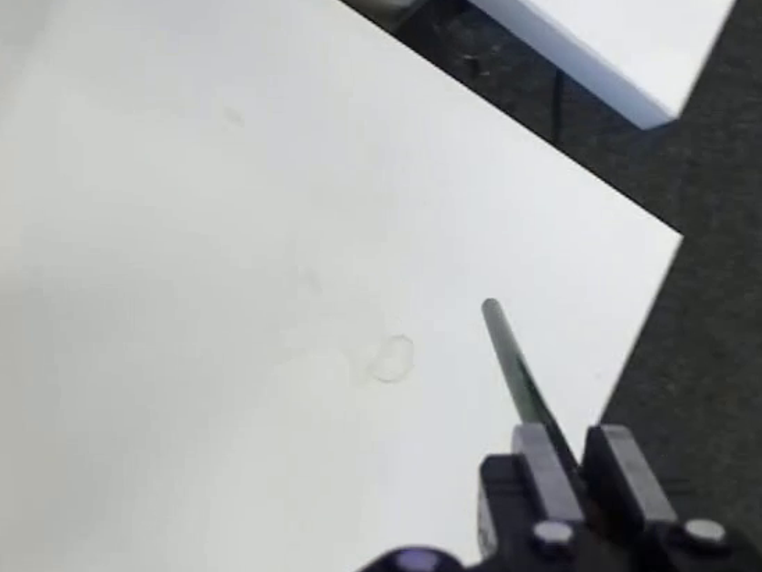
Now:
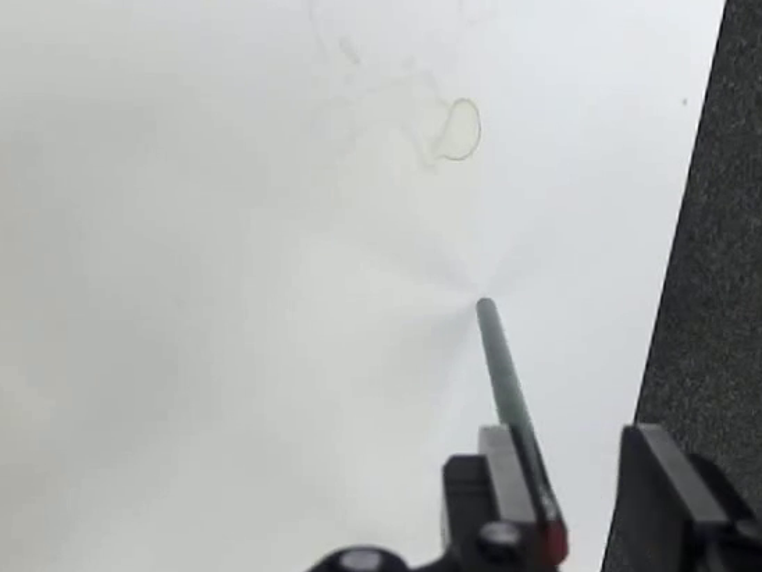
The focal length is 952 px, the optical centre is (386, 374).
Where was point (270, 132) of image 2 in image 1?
[233, 329]
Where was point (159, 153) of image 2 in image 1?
[139, 327]
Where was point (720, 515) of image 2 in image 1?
on the gripper
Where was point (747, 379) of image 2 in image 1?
out of view
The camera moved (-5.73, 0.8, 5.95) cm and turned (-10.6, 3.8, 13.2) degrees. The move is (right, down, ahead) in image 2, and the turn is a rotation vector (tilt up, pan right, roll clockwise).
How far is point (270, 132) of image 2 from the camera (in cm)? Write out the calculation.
In image 1: (233, 329)
Lens distortion: small
Without the rotation = (233, 329) rotated by (10.6, -3.8, -13.2) degrees = (136, 194)
Shift in x = 136 - 270 = -134 px
Pixels from centre = 136 - 386 = -250 px
Depth = (focal length · move right - pixels from centre · move ahead) / shift = (952 · (-5.73) - (-250) · 5.95) / (-134) = (-5454.96 - (-1487.5)) / (-134) = -3967.46 / (-134) = 29.6 cm
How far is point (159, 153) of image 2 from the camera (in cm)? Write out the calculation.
In image 1: (139, 327)
Lens distortion: small
Without the rotation = (139, 327) rotated by (10.6, -3.8, -13.2) degrees = (39, 214)
Shift in x = 39 - 159 = -120 px
Pixels from centre = 39 - 386 = -347 px
Depth = (focal length · move right - pixels from centre · move ahead) / shift = (952 · (-5.73) - (-347) · 5.95) / (-120) = (-5454.96 - (-2064.65)) / (-120) = -3390.31 / (-120) = 28.3 cm
